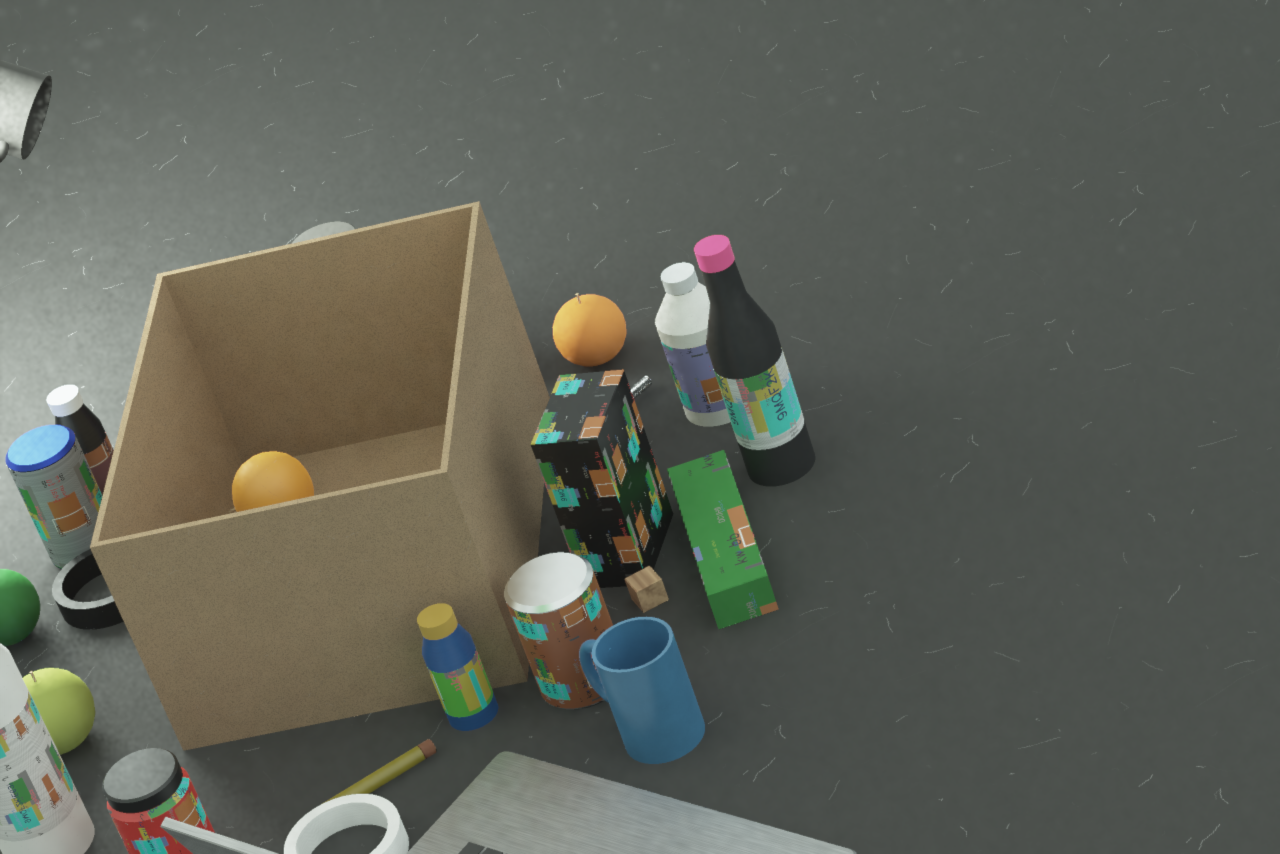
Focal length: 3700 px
how far apart the spot at pixel x=911, y=626 and the jar at x=151, y=799
Approximately 0.62 meters.
how far apart the can at x=56, y=489 and the bottle at x=752, y=373
Approximately 0.65 meters.
how far apart the spot at pixel x=587, y=662 and the spot at pixel x=516, y=278
Approximately 0.70 meters.
how far apart the spot at pixel x=872, y=185 and the spot at pixel x=624, y=721
Approximately 0.80 meters.
how far apart the spot at pixel x=591, y=337 and the spot at pixel x=71, y=523
Approximately 0.50 meters.
the spot at pixel x=911, y=626 further than 1.4 meters from cam
Write 1 for yes and 0 for no.
1
